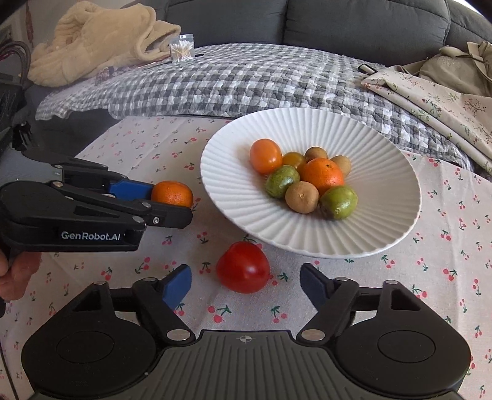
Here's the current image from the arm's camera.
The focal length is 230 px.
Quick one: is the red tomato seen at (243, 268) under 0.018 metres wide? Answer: Nope.
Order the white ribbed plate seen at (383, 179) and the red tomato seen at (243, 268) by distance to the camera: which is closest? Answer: The red tomato.
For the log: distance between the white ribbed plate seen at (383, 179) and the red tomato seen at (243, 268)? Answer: 0.169 metres.
